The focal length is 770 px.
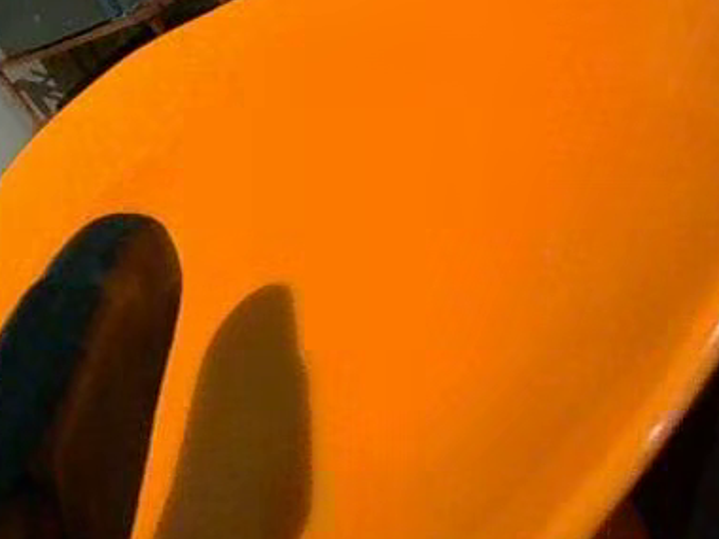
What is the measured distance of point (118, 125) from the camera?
22.6 cm

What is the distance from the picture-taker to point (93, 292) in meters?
0.07

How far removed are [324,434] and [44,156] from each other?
0.592 feet

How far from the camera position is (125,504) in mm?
77

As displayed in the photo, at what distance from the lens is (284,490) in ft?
0.29

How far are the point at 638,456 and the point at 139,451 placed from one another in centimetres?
4.7

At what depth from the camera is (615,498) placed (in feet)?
0.20

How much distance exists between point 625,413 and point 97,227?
6.0 centimetres

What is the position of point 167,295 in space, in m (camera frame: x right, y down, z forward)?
(-0.023, 0.003, 0.088)

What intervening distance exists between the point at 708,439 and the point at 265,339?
5.9 cm

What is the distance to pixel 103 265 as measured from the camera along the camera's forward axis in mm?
79

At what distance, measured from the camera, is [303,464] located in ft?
0.29

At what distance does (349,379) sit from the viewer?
94mm

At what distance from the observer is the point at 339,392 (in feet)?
0.30

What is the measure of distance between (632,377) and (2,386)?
0.05 m

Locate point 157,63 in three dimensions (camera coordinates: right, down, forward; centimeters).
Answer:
(-6.3, -6.5, 22.9)

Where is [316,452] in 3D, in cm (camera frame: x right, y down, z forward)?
(-0.5, 2.1, 8.9)
